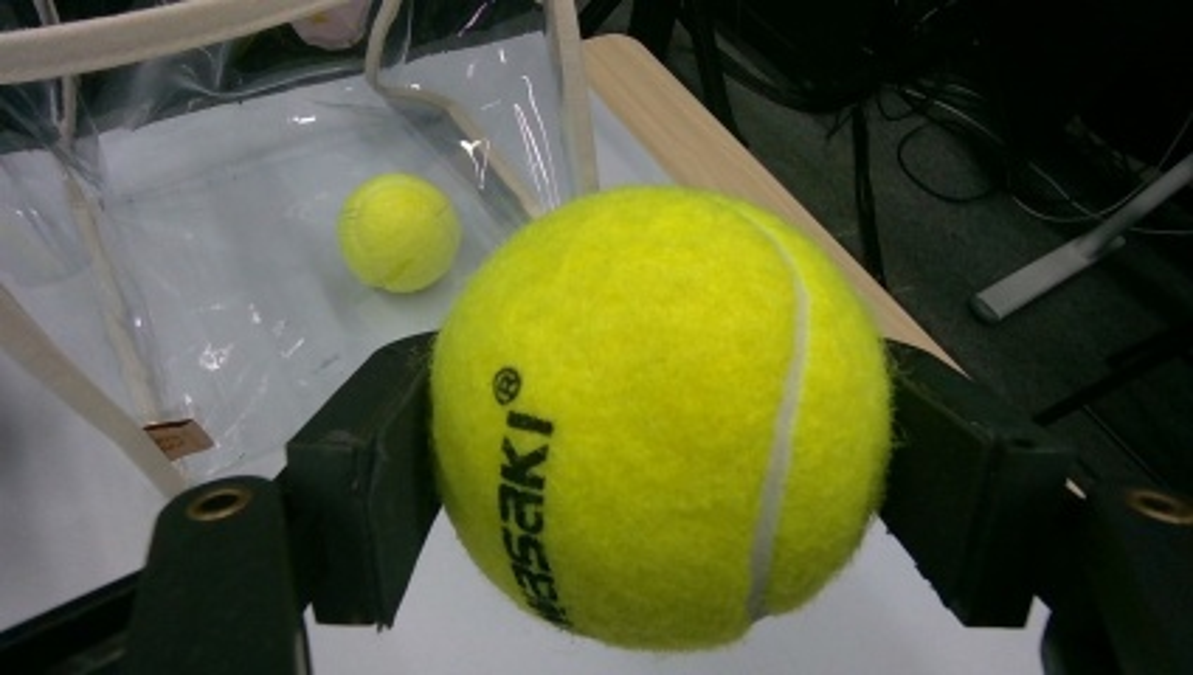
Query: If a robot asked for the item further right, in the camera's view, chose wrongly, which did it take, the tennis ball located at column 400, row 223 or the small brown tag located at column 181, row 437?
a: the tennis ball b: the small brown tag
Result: b
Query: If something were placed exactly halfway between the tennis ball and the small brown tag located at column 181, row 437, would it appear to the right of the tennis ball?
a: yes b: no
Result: b
